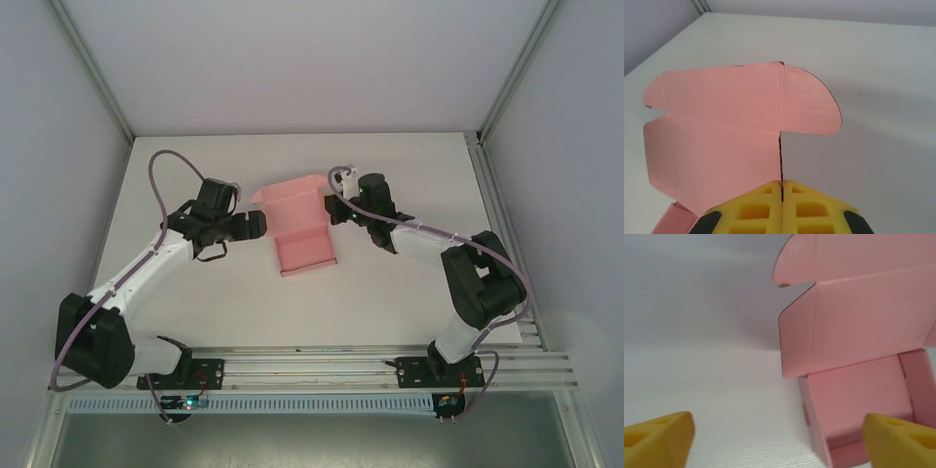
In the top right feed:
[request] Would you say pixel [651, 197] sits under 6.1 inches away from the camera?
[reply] no
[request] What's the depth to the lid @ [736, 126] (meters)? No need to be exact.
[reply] 0.12 meters
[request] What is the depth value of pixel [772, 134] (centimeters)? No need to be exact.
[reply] 10 centimeters
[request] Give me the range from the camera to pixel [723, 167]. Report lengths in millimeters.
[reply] 126 millimeters
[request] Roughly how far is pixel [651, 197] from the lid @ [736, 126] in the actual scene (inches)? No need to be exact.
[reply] 9 inches
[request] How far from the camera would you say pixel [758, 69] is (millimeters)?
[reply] 100 millimeters
